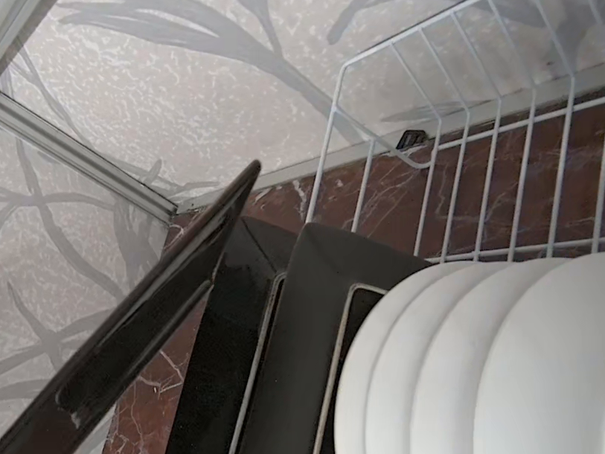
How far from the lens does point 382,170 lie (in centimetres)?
62.7

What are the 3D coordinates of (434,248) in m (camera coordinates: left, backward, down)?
(-0.113, -0.538, 0.024)

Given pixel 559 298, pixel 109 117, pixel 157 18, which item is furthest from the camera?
pixel 109 117

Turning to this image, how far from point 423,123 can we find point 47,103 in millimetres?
512

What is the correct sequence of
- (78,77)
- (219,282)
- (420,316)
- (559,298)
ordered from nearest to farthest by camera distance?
(559,298) < (420,316) < (219,282) < (78,77)

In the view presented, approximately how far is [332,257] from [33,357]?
23.96 inches

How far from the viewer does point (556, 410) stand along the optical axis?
255 mm

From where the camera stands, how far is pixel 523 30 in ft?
1.757

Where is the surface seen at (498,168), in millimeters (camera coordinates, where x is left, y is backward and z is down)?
(-160, -541, -43)

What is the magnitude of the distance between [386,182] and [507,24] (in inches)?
6.26

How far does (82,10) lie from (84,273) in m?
0.403

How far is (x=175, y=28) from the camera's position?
575mm

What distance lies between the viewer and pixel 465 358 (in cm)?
27.5

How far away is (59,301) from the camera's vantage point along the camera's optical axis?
0.761 meters

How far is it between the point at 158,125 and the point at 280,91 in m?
0.198

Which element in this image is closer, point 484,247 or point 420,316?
point 420,316

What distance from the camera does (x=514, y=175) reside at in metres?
0.527

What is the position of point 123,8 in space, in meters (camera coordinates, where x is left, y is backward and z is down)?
(0.197, -0.558, -0.225)

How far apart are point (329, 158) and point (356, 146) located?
3.9 centimetres

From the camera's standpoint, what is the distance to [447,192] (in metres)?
0.561

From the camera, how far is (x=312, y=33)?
565 millimetres

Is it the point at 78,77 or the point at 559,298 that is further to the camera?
the point at 78,77

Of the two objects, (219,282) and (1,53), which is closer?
(219,282)
